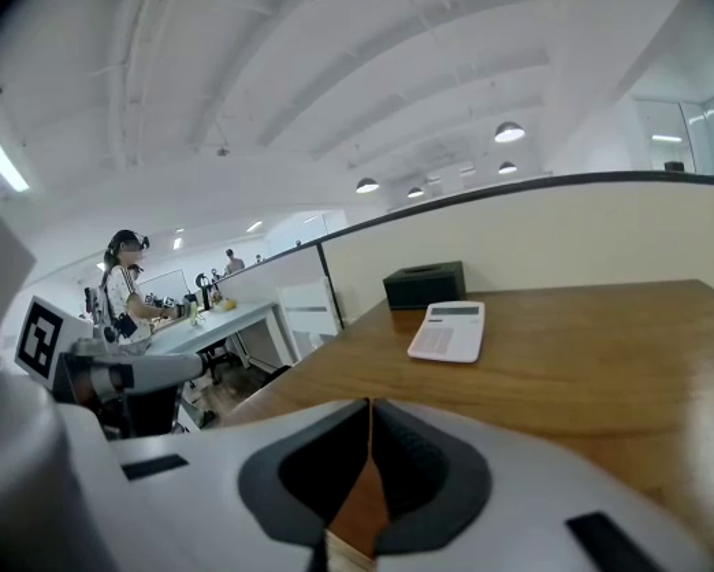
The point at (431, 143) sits 3.91 m from the camera.
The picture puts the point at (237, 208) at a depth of 3.62 m.
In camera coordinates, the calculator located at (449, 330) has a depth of 0.35 m.
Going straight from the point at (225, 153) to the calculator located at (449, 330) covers 3.98 m.
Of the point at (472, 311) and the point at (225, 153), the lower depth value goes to the point at (472, 311).
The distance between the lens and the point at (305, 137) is 3.59 m.
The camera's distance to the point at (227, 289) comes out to 1.84 m.
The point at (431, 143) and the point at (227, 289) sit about 4.77 m from each other.
